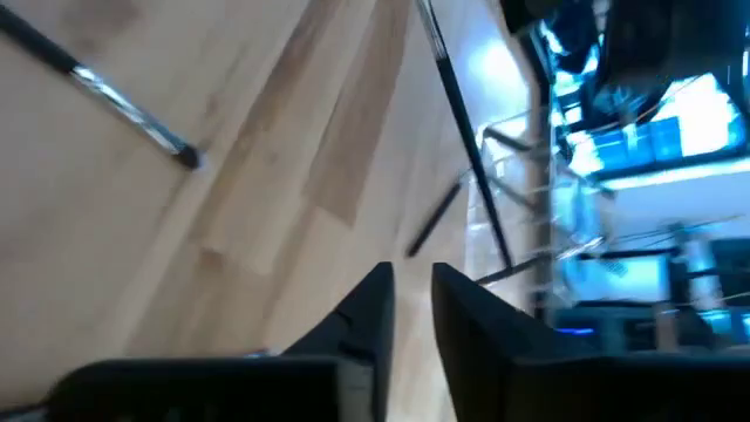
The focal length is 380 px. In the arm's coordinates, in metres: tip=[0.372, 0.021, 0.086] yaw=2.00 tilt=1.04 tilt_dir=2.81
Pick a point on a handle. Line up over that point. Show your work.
Handle: pixel (38, 45)
Where the gripper would land: (237, 297)
Offset right in the image ~ -0.086 m
Offset up in the image ~ 0.074 m
Image right, in the arm's axes = (cos(yaw), sin(yaw)) = (cos(2.00), sin(2.00)) = (-0.416, 0.909)
Image up, in the arm's axes = (-sin(yaw), cos(yaw)) = (-0.909, -0.416)
Move = offset right * image right + offset up * image up = -0.086 * (-0.416, 0.909) + 0.074 * (-0.909, -0.416) = (-0.031, -0.109) m
Goal = tip + move = (0.372, 0.021) + (-0.031, -0.109) = (0.341, -0.088) m
Distance to move = sqrt((-0.031)**2 + (-0.109)**2) = 0.113 m
Already lined up (within 0.02 m)? 0.113 >= 0.02, so no
